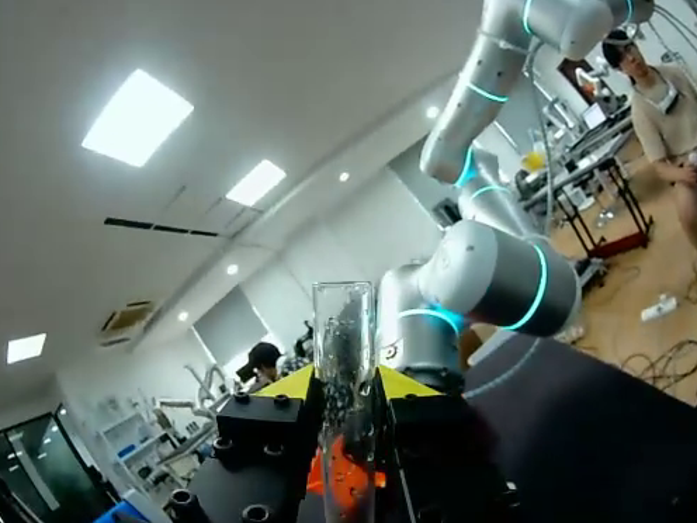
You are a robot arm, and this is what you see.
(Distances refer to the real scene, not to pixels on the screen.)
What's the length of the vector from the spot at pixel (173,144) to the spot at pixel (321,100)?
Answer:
approx 143.3 centimetres
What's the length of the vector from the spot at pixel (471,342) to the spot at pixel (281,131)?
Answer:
approx 247.4 centimetres
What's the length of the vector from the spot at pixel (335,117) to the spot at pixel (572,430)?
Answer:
approx 327.7 centimetres
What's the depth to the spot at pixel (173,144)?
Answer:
I'd estimate 178.3 centimetres.
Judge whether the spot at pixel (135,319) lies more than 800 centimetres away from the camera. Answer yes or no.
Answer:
No.
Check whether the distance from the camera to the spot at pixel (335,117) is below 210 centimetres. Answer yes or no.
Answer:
No.
